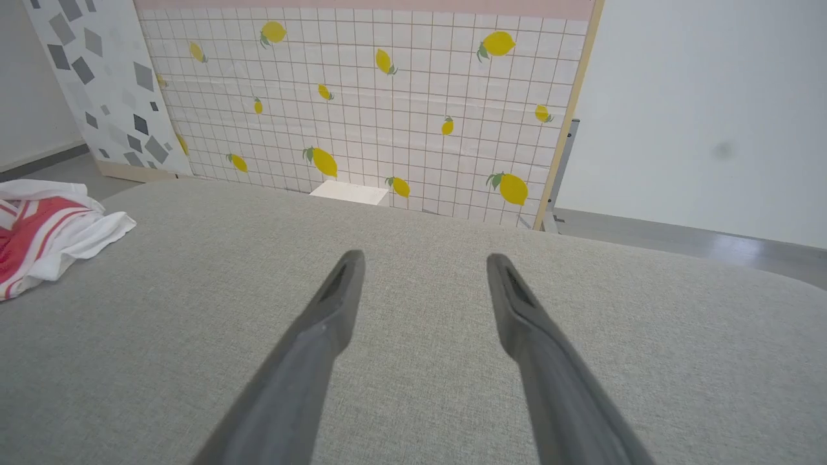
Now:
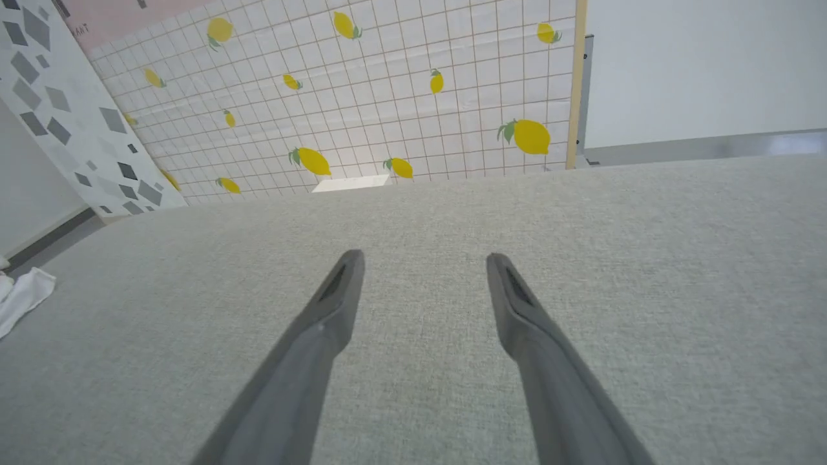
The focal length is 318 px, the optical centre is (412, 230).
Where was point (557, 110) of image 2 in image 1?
[537, 173]
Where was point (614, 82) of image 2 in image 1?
[588, 160]
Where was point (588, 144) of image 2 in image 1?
[557, 204]
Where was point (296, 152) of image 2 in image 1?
[310, 150]
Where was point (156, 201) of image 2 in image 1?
[160, 159]
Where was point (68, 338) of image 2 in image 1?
[163, 271]
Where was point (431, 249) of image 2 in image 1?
[433, 264]
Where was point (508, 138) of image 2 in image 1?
[494, 185]
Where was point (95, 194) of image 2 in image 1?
[98, 137]
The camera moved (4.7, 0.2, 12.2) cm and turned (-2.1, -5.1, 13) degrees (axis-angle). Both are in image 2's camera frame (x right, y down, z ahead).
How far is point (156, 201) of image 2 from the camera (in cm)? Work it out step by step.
Match in image 1: (160, 159)
Lens distortion: small
Without the rotation = (160, 159) rotated by (2.1, 5.1, -13) degrees = (192, 204)
Shift in x = 192 - 156 = 36 px
Pixels from centre = 192 - 412 = -220 px
Depth = (focal length · move right - pixels from centre · move ahead) / shift = (318 · 4.7 - (-220) · 12.2) / 36 = (1494.6 - (-2684)) / 36 = 4178.6 / 36 = 116.1 cm
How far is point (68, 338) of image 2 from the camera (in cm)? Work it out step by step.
Match in image 1: (163, 271)
Lens distortion: too large to triangulate
Depth by eye ≈ 22.8 cm
